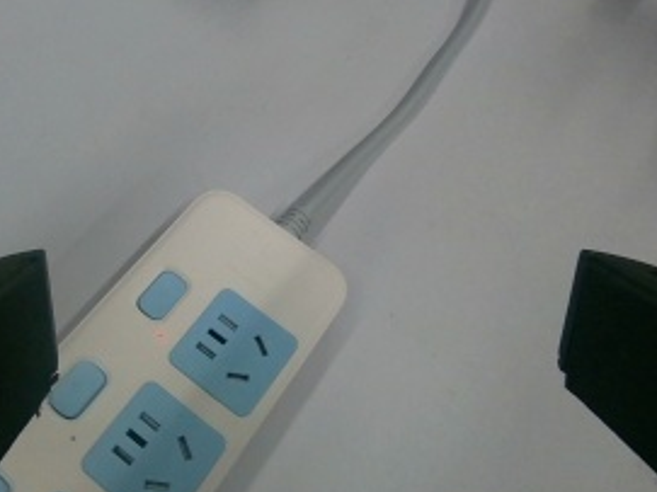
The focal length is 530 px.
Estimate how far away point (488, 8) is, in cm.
31.6
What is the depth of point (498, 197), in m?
0.261
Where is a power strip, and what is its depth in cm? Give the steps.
Pixel: (190, 347)
Opposite edges: (68, 338), (238, 455)
Size in pixels = √((238 - 68)² + (455 - 338)²) = 206 px
Real size ≈ 6.9 cm
Distance = focal length × real size / size in pixels = 530 × 6.9 / 206 = 17.8 cm
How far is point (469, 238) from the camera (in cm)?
25.0
